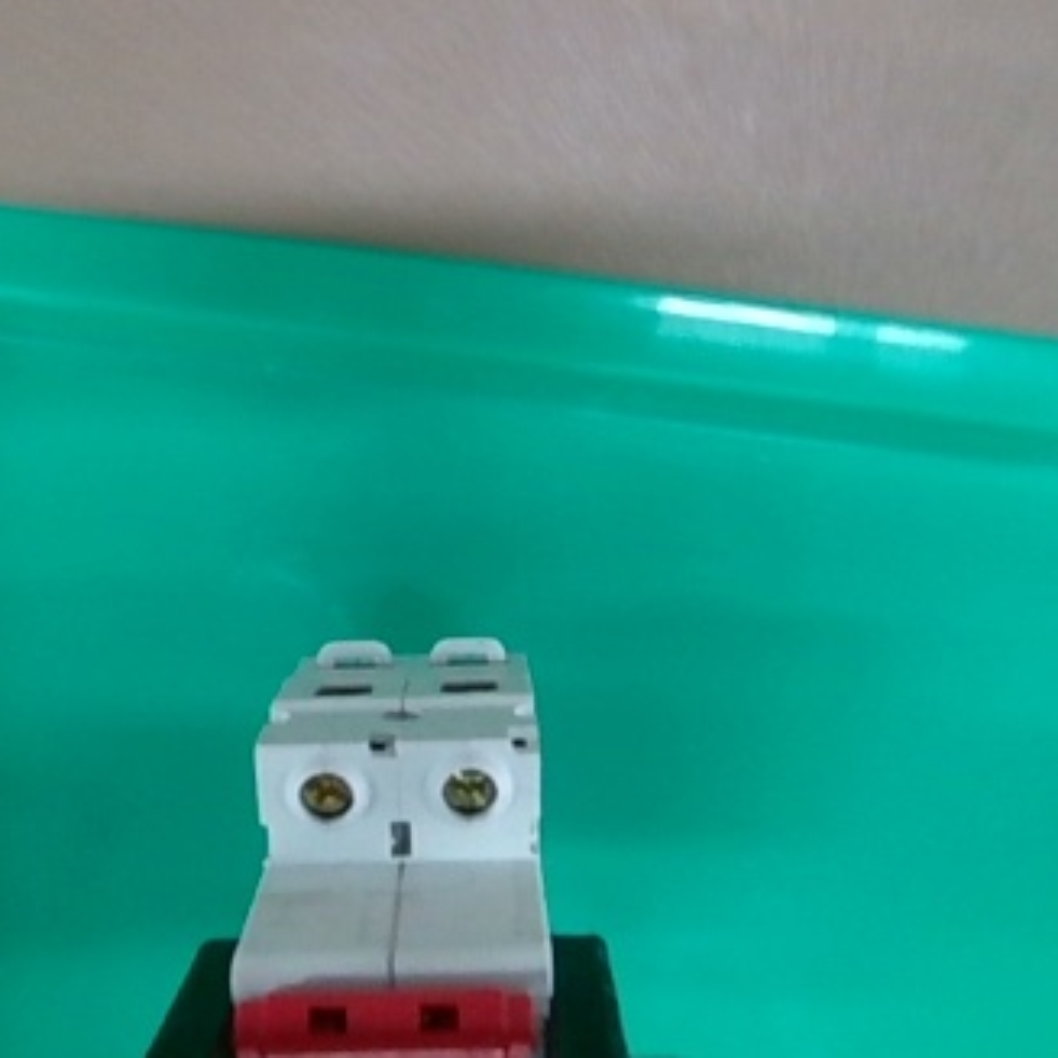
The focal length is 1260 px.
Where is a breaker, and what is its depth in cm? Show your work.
Position in the image: (393, 972)
Edges: (233, 970), (550, 959)
Span in pixels = √((550 − 233)² + (970 − 959)²) = 317 px
True span ≈ 3.5 cm
Depth = focal length × true span ÷ span in pixels = 1260 × 3.5 ÷ 317 = 13.9 cm
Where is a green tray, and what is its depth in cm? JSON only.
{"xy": [1027, 706], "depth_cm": 23.3}
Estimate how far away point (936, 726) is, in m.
0.23
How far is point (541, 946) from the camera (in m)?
0.14
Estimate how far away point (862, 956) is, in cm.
24.7
